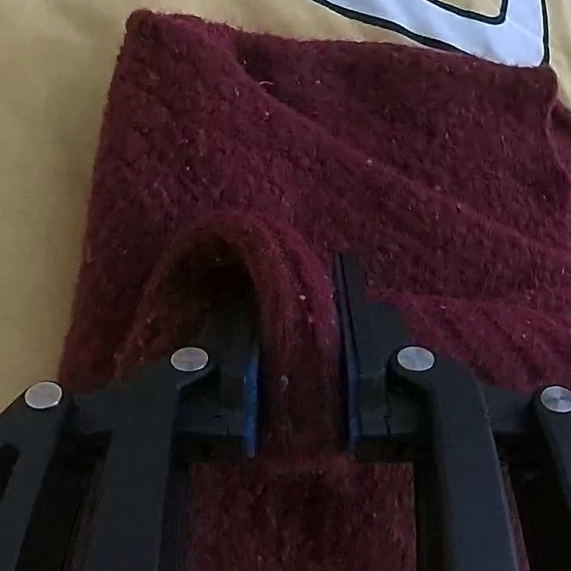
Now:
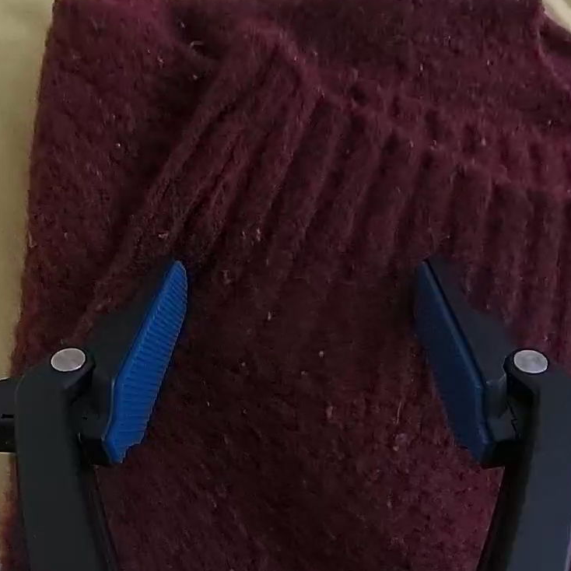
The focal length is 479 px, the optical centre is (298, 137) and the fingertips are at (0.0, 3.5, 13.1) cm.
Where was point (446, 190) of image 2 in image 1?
[457, 258]
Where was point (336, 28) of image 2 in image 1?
[380, 89]
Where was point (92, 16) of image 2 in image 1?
[173, 41]
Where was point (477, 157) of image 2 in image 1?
[483, 223]
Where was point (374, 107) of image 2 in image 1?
[404, 168]
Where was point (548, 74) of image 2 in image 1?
[550, 153]
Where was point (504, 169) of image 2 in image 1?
[504, 237]
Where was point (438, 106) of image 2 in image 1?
[456, 174]
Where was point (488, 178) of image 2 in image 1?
[490, 243]
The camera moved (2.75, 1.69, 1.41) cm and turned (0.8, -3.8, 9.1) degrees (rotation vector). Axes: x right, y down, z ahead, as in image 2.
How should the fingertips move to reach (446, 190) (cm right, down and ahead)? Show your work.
In image 1: (457, 258)
Lens distortion: too large to triangulate
Depth ≈ 13.7 cm
Right of the camera ≈ 4.4 cm
Down from the camera ≈ 1.6 cm
From the fingertips = (right, down, depth) - fingertips = (4.4, 1.6, 13.7) - (0.0, 3.5, 13.1) = (4.4, -1.9, 0.6) cm
Would the fingertips close on that exact spot? maybe
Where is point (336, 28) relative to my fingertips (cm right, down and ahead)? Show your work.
In image 1: (380, 89)
Lens distortion: small
Corrected for the turn = (380, 89) rotated by (-0.8, 3.8, -9.1) degrees = (405, 80)
Shift in x = 405 - 336 = 69 px
Pixels from centre = 405 - 298 = 107 px
Depth = (focal length · move right - pixels from centre · move ahead) / shift = (479 · 2.75 - 107 · 1.41) / 69 = (1317.25 - 150.87) / 69 = 1166.38 / 69 = 16.9 cm
Right of the camera = (x - centre x) · depth / focal length = (336 - 298) · 16.9 / 479 = 1.3 cm
Down from the camera = (y - centre y) · depth / focal length = (28 - 137) · 16.9 / 479 = -3.8 cm
From the fingertips = (right, down, depth) - fingertips = (1.3, -3.8, 16.9) - (0.0, 3.5, 13.1) = (1.3, -7.3, 3.8) cm
Would the fingertips close on that exact spot? no
